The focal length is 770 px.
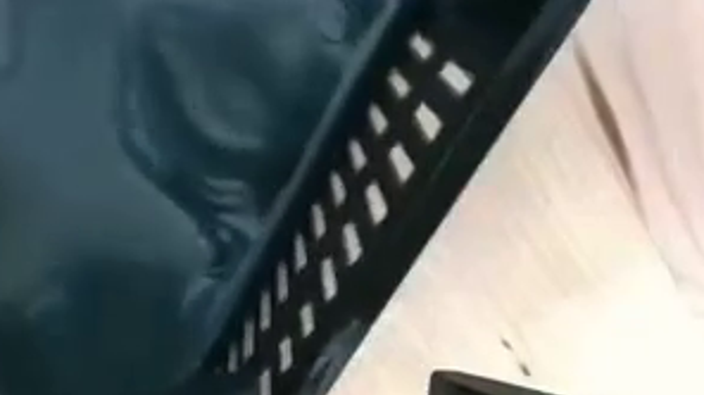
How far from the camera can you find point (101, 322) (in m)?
0.163

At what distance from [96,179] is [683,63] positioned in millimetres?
113

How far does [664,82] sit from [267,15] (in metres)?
0.072

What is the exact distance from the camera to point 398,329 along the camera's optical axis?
159 mm

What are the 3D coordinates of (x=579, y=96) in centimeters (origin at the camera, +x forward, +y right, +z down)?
(14.7, 4.1, -1.8)

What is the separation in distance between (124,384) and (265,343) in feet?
0.133

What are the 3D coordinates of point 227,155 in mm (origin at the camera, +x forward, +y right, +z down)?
(153, -25, -8)

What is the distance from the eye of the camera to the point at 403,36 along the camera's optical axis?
0.475ft

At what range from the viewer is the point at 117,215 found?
157 mm

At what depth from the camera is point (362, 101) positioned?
0.148m

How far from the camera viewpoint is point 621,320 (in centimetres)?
15.7

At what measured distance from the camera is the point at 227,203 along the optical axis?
0.155m

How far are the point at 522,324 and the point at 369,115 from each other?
2.07 inches

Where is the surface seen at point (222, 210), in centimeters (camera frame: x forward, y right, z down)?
(15.6, -2.7, 0.3)

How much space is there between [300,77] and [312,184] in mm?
21

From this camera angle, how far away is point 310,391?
11.2cm

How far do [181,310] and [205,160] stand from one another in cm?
3.3

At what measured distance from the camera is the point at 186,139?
0.152 m
